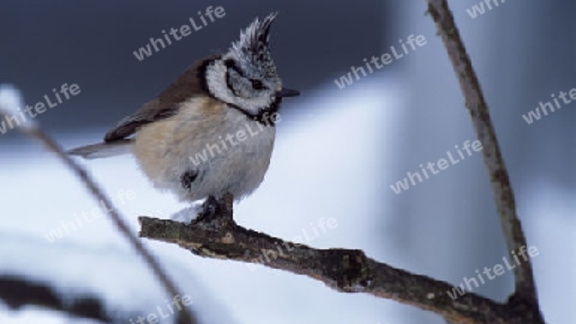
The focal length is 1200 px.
[request] From the camera's point of view, which is nearer: the bird located at x=206, y=123 or pixel x=463, y=0?
[reply] the bird located at x=206, y=123
[request] Tell me if pixel x=291, y=58 is nearer to the camera than 1 metre. (Y/N)
[reply] Y
[request] Estimate how far from the lens pixel x=176, y=121 is.
[reply] 0.539 metres
[request] Is distance camera to pixel x=351, y=262 smaller than 0.6 metres? (Y/N)
[reply] Y
[request] So how far is the bird located at x=206, y=123 from pixel x=351, y=262?
[reply] 0.164 metres
[request] What distance separates pixel x=176, y=121 from pixel x=291, y=58?
[reply] 0.196 metres
